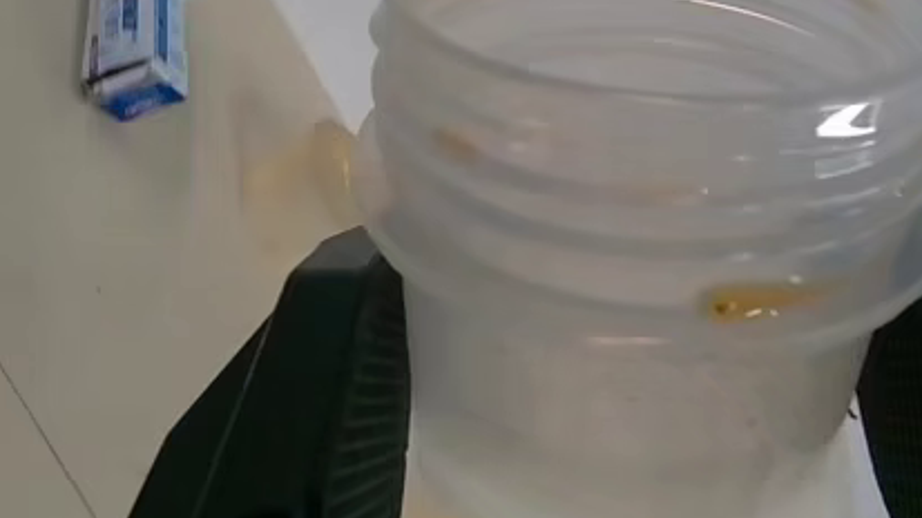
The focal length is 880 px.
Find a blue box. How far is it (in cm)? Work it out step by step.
Location: (137, 10)
Endpoints: (88, 7), (184, 7)
Apparent span = 184 − 88 = 96 px
Physical span ≈ 4.7 cm
Depth = focal length × physical span ÷ apparent span = 880 × 4.7 ÷ 96 = 43.1 cm
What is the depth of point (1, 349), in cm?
29.5
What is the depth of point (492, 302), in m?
0.07
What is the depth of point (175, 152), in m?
0.46
